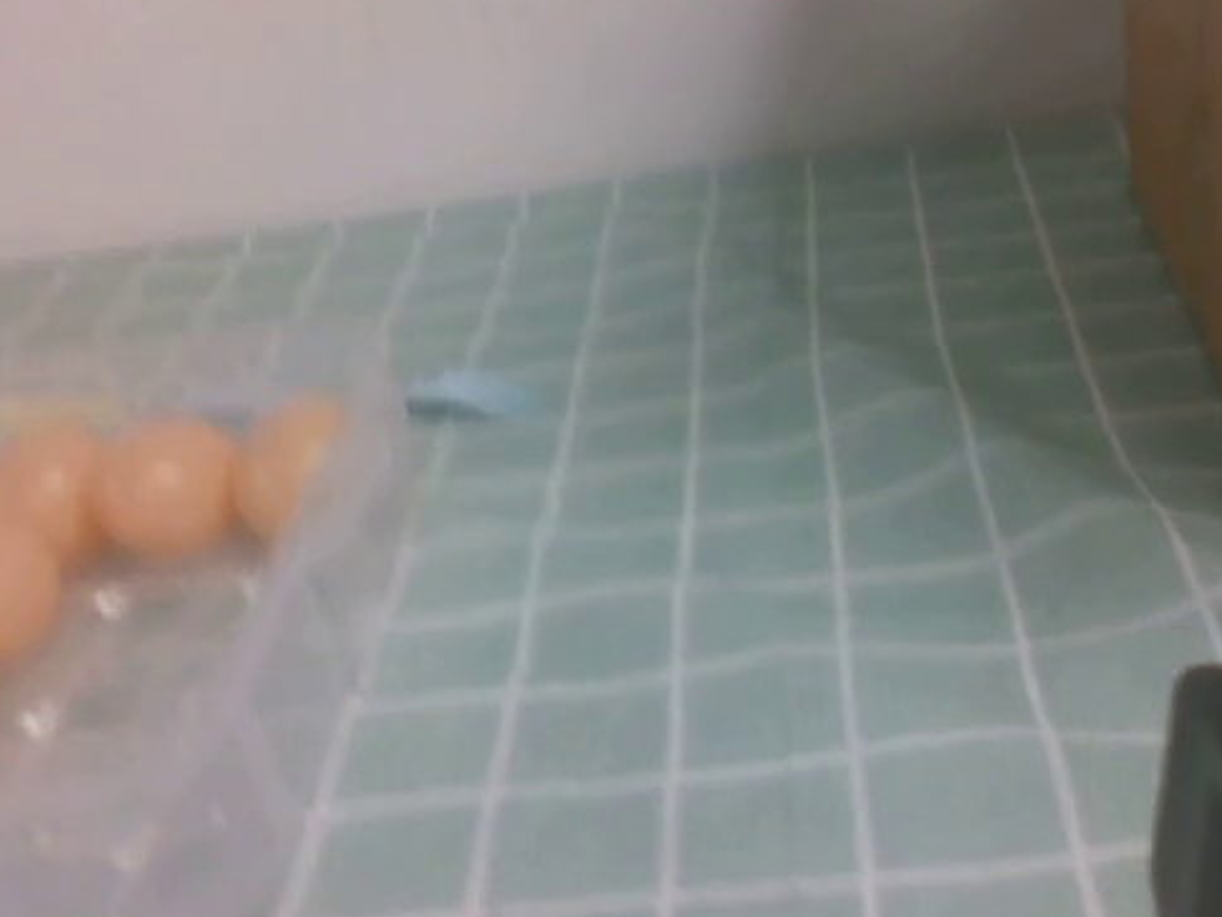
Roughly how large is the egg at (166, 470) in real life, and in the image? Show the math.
Real span ≈ 4.8 cm
Endpoints: (166, 420), (166, 559)
Span in the image = 559 - 420 = 139 px
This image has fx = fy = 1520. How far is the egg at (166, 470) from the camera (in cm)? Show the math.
Depth = focal length * real span / span in the image = 1520 * 4.8 / 139 = 52.5 cm
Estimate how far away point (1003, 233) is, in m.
0.643
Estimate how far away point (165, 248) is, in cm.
81.9
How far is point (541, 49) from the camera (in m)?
0.753
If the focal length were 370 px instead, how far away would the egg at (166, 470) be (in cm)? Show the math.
Depth = focal length * real span / span in the image = 370 * 4.8 / 139 = 12.8 cm
